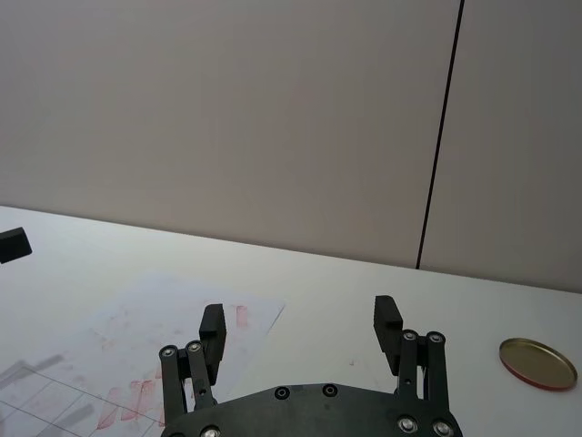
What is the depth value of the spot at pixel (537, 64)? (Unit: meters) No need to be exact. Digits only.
0.37
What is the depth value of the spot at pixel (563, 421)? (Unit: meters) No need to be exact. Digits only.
0.30
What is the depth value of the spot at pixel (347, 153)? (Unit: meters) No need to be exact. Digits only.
0.47
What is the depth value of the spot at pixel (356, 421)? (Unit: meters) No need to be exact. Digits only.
0.09
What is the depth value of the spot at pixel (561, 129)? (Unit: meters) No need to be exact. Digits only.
0.39
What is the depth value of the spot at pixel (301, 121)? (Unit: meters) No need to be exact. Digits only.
0.48
